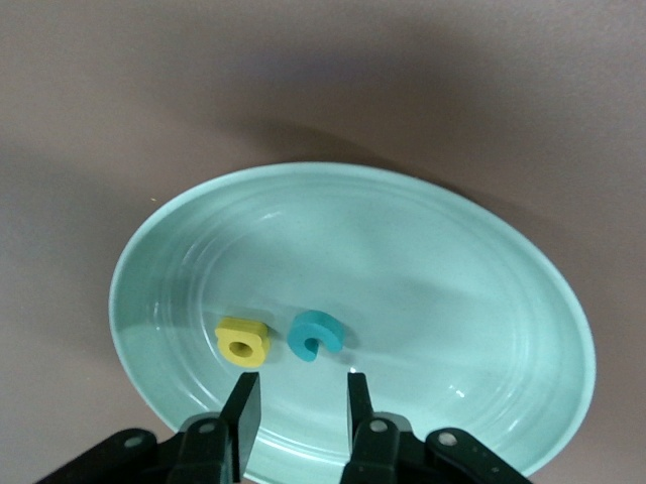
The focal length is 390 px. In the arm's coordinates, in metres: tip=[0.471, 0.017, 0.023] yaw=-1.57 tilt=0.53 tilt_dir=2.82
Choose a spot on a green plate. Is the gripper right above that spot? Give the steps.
Green plate: pixel (424, 273)
Where the gripper would land: (311, 356)
Gap right in the image ≈ 0.045 m
Gap up in the image ≈ 0.047 m
Image right, in the arm's axes = (cos(yaw), sin(yaw)) = (cos(-1.57), sin(-1.57)) = (0.001, -1.000)
Image up, in the arm's axes = (-sin(yaw), cos(yaw)) = (1.000, 0.001)
Move = gap right × image right + gap up × image up = 0.045 × (0.001, -1.000) + 0.047 × (1.000, 0.001) = (0.047, -0.045) m
Target = tip + move = (0.471, 0.017) + (0.047, -0.045) = (0.518, -0.028) m
Distance to move = √(0.047² + (-0.045)²) = 0.065 m
Lined up (within 0.02 m)? 0.065 ≥ 0.02, so no
